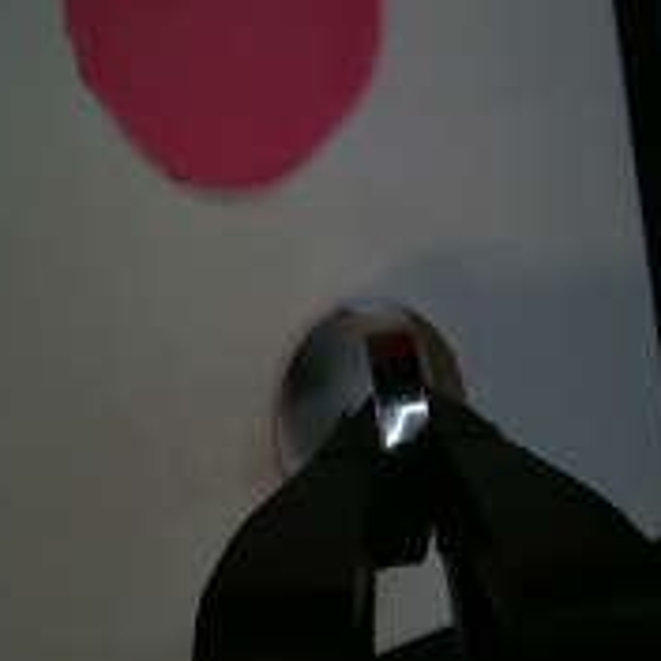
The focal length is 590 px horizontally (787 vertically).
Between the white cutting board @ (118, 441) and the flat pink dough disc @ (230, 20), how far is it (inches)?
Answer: distance from the flat pink dough disc @ (230, 20) to the white cutting board @ (118, 441) is roughly 4.2in
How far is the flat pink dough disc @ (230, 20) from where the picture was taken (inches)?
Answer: From where the picture was taken, the flat pink dough disc @ (230, 20) is about 7.5in away.
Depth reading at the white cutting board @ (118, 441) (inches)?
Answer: Judging by eye, the white cutting board @ (118, 441) is 7.7in from the camera.
